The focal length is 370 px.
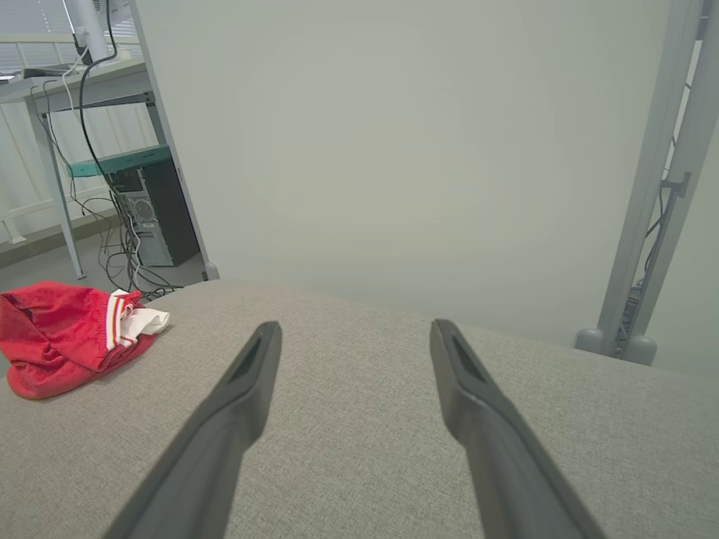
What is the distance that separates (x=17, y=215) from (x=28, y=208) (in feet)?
0.252

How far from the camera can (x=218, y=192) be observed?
3.162 feet

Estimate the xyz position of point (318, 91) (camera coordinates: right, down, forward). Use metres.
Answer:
(-0.078, -0.334, 0.723)

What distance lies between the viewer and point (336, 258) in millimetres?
859

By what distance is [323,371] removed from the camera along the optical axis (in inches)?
14.73

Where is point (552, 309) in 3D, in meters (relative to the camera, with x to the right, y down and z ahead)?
(0.344, 0.072, 0.664)

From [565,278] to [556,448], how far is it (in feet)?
1.410

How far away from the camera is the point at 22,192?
2.305 meters

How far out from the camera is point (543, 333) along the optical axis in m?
0.686

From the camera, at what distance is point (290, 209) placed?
0.870m

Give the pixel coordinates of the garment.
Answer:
(69, 336)

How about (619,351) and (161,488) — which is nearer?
(161,488)

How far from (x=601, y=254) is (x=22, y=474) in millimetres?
766

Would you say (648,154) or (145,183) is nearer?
(648,154)

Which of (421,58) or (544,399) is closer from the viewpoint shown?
(544,399)

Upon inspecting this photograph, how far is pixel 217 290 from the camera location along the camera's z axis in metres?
0.616

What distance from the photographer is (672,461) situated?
25.4cm

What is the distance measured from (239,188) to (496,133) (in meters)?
0.604
